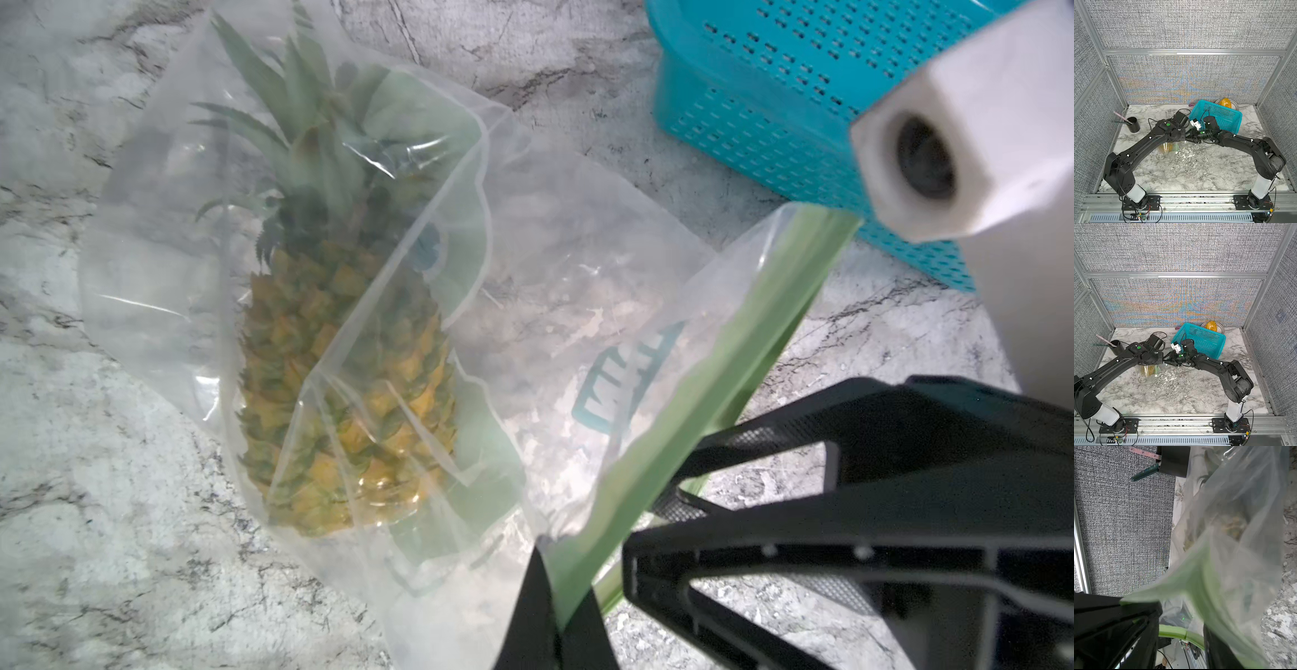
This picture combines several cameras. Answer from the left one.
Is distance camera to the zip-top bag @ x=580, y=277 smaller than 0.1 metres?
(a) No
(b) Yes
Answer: (a)
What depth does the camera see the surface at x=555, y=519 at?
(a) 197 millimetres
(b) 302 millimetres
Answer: (a)
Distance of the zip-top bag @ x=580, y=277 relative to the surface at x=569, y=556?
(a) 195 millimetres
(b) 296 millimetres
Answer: (a)
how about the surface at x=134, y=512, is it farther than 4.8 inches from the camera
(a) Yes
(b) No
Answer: (a)
